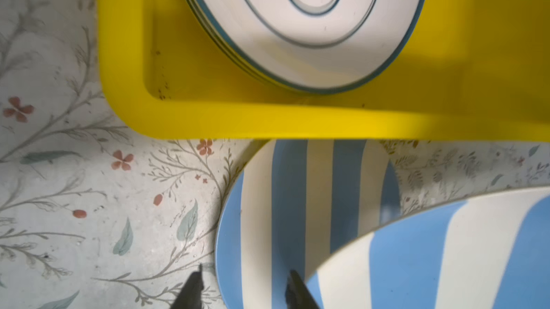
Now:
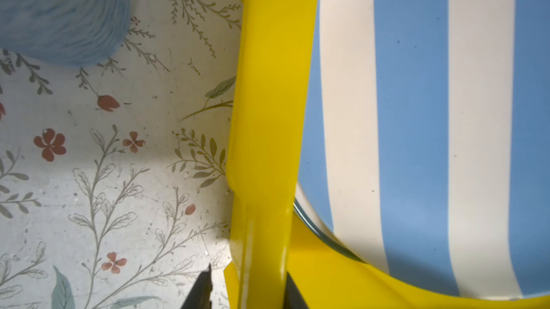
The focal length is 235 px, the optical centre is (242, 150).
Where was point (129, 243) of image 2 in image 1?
[34, 88]
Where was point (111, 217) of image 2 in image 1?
[8, 54]
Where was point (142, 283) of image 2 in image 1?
[57, 136]
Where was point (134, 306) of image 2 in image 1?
[50, 162]
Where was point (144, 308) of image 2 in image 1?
[62, 165]
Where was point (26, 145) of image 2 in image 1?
out of view
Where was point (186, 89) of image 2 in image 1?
out of view
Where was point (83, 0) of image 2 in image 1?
out of view
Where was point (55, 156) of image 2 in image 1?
out of view
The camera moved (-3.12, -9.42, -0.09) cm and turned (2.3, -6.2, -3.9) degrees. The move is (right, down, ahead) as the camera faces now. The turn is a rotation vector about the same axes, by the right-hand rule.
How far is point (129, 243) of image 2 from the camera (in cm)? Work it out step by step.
Match in image 1: (34, 88)
Lens distortion: small, but non-square pixels can throw off triangulation
Depth: about 15.5 cm
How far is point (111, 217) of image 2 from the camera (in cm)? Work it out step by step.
Match in image 1: (8, 54)
Lens distortion: small, but non-square pixels can throw off triangulation
Depth: about 15.1 cm
